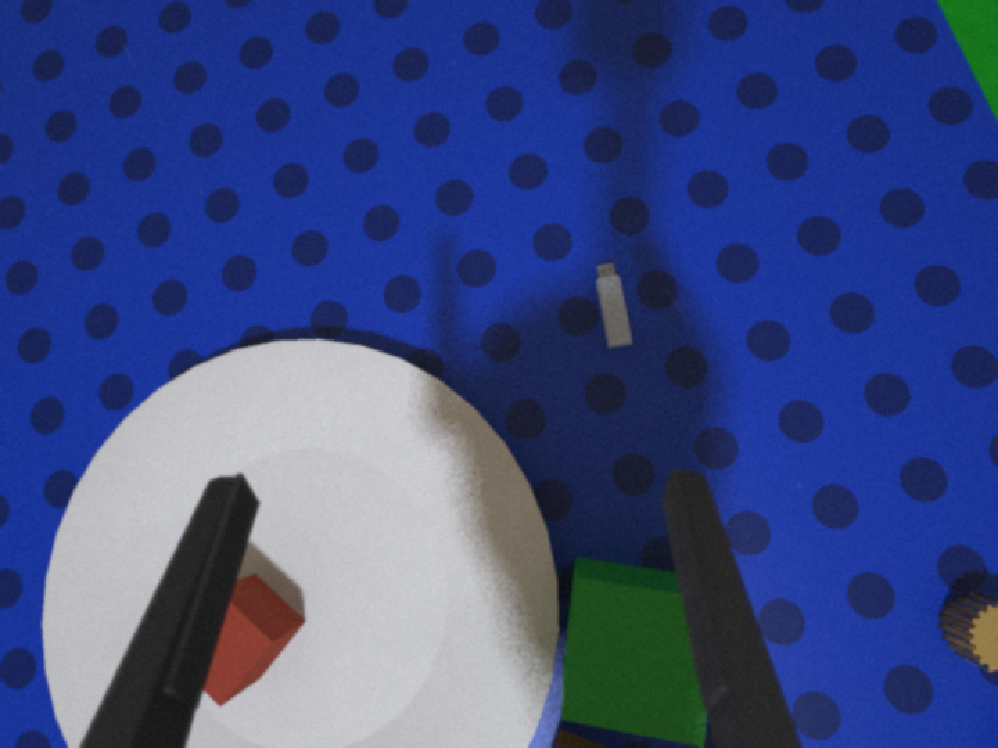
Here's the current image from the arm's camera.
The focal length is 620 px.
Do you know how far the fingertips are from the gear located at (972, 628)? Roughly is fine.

About 24 centimeters.

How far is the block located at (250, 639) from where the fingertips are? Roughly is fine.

About 19 centimeters.

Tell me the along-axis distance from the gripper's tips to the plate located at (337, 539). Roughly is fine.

About 8 centimeters.

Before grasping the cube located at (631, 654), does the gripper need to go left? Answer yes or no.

No.

